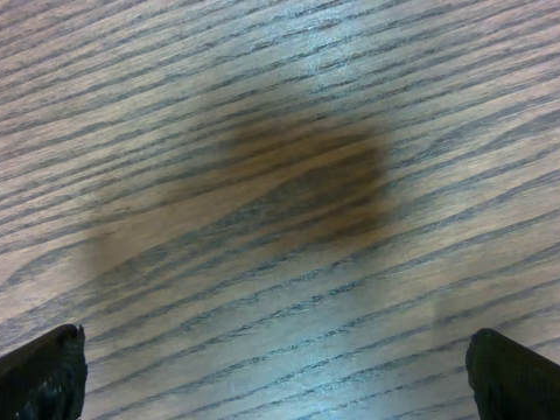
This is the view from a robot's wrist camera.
Q: Estimate, in the real 3D scene, the distance from point 130,390 to point 99,37. (in inches)
A: Around 4.4 inches
Q: Could you work out the distance between point 184,214 and point 56,316 (inches)?
A: Around 2.2 inches
Q: How much is the distance from point 333,223 to point 281,400 (inches)?
A: Around 2.5 inches
Q: Looking at this photo, what's the depth of point 281,400 (inches)?
A: Around 4.9 inches
Q: Report the depth value at point 130,390. (in inches)
A: Around 5.0 inches
Q: i need the depth for point 98,335
(in inches)
A: Around 4.9 inches
Q: how far away is point 184,214 from the camera in this shot
(in inches)
A: Around 4.5 inches
